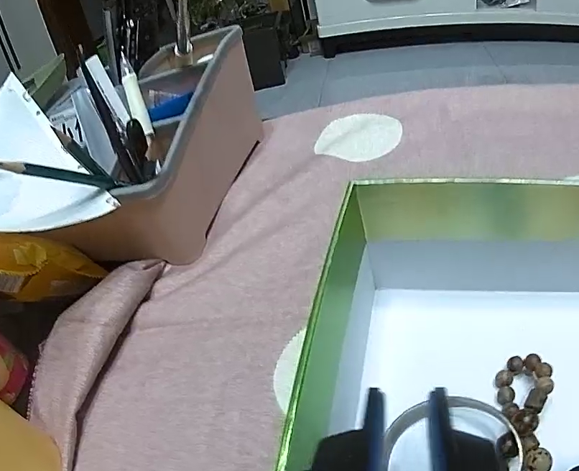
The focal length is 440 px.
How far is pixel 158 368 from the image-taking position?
0.24m

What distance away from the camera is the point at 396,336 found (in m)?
0.21

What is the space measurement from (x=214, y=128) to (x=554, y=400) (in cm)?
27.3

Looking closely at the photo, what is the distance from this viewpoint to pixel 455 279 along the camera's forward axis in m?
0.21

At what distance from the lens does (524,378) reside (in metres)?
0.17

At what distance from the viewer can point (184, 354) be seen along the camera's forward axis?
0.782ft

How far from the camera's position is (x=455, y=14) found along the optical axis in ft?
4.72

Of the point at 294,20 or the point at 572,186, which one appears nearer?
the point at 572,186

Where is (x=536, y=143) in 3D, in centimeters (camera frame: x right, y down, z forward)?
(18.2, -7.5, 29.2)

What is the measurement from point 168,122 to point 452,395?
238mm

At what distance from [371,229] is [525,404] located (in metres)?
0.10

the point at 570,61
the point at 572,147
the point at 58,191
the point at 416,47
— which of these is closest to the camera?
the point at 58,191

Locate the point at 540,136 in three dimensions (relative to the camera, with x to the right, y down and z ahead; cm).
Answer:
(18.9, -8.2, 29.7)

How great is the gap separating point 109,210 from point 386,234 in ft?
0.52

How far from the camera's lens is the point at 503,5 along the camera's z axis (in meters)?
1.41

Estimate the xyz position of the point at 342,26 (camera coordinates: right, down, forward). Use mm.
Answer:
(159, -798, 1554)

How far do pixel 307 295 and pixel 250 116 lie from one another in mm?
188

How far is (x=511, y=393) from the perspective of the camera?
162 mm

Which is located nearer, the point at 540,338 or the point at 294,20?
the point at 540,338

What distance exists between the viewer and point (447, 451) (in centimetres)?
7.8

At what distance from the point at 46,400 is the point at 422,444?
0.716ft

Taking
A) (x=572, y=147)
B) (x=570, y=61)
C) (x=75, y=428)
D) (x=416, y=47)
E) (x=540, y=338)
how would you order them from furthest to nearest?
1. (x=416, y=47)
2. (x=570, y=61)
3. (x=572, y=147)
4. (x=75, y=428)
5. (x=540, y=338)

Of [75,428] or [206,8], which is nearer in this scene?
[75,428]
